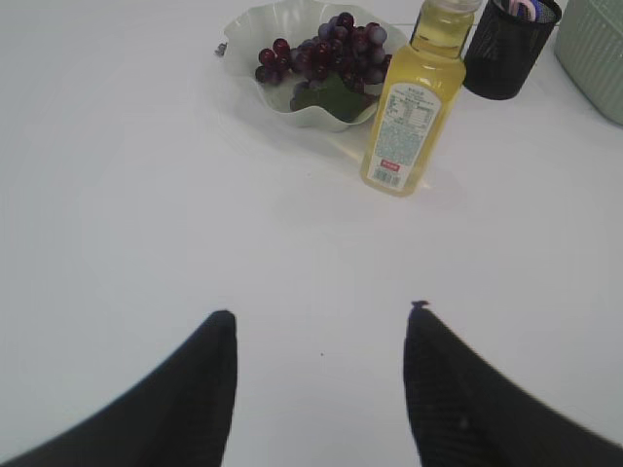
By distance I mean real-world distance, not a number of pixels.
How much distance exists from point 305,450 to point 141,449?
288 mm

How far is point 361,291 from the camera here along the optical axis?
0.402 meters

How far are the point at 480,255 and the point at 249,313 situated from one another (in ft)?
0.711

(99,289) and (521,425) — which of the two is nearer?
(521,425)

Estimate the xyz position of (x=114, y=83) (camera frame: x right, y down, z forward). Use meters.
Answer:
(-0.214, -0.146, 0.523)

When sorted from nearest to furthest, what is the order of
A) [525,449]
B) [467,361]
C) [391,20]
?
[525,449] < [467,361] < [391,20]

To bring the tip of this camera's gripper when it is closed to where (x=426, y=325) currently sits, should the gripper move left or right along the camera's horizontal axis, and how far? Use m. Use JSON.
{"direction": "right", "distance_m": 0.023}

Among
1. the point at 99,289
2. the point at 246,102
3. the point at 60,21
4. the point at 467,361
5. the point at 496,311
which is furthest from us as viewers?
the point at 60,21

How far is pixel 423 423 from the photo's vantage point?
10.2 centimetres

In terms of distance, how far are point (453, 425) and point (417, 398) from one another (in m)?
0.023

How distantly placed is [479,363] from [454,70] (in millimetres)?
325

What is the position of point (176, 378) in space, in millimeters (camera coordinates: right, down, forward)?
(-24, 28, 85)

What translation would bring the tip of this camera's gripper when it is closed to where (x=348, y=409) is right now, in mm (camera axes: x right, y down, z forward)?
(23, 105, 222)

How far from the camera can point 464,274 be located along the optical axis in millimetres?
425

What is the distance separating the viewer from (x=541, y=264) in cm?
44.2

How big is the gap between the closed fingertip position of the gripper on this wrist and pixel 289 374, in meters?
0.247

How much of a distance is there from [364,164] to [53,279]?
287mm

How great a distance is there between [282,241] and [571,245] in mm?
276

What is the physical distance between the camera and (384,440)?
333mm

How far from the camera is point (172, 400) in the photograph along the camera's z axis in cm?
7.8

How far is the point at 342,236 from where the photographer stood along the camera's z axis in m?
0.433

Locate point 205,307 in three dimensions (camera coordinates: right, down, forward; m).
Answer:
(-0.083, 0.071, 0.377)

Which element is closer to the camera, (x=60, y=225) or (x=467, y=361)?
(x=467, y=361)

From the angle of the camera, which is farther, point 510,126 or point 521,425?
point 510,126

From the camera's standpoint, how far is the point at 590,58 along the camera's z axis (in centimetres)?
58.4

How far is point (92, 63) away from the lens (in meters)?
0.540

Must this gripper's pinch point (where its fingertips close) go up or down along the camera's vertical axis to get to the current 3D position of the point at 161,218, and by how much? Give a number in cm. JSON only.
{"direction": "up", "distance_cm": 3.1}
